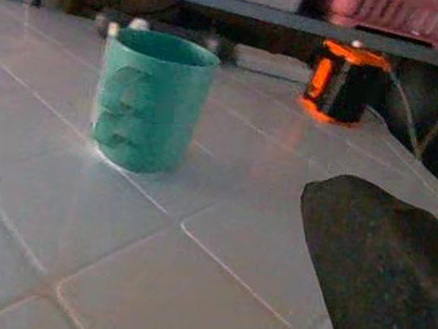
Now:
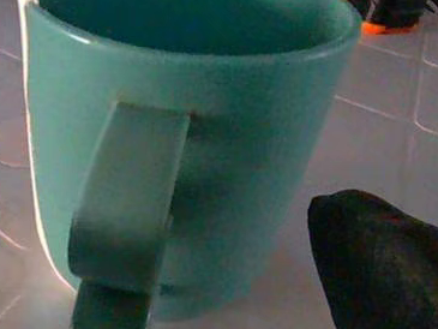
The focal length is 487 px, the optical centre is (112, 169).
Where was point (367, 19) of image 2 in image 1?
[323, 112]
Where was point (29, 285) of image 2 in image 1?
[74, 140]
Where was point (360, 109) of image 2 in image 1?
[276, 144]
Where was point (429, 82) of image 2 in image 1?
[333, 148]
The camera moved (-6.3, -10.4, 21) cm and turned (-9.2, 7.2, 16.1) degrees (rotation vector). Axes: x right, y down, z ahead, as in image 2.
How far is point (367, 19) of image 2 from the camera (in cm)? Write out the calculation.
Same point in image 1: (323, 112)
Lens distortion: small
With the camera's turn undone = (323, 112) rotated by (9.2, -7.2, -16.1) degrees = (227, -13)
Shift in x = 227 − 367 = -140 px
Pixels from centre = 227 − 112 = 115 px
Depth = (focal length × move right − pixels from centre × move ahead) ÷ shift = (487 × (-6.3) − 115 × 21) ÷ (-140) = (-3068.1 − 2415) ÷ (-140) = -5483.1 ÷ (-140) = 39.2 cm
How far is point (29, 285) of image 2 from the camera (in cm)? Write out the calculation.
Same point in image 1: (74, 140)
Lens distortion: small
With the camera's turn undone = (74, 140) rotated by (9.2, -7.2, -16.1) degrees = (-7, 81)
Shift in y = 81 − 285 = -204 px
Pixels from centre = 81 − 169 = -88 px
Depth = (focal length × move down − pixels from centre × move ahead) ÷ shift = (487 × (-10.4) − (-88) × 21) ÷ (-204) = (-5064.8 − (-1848)) ÷ (-204) = -3216.8 ÷ (-204) = 15.8 cm
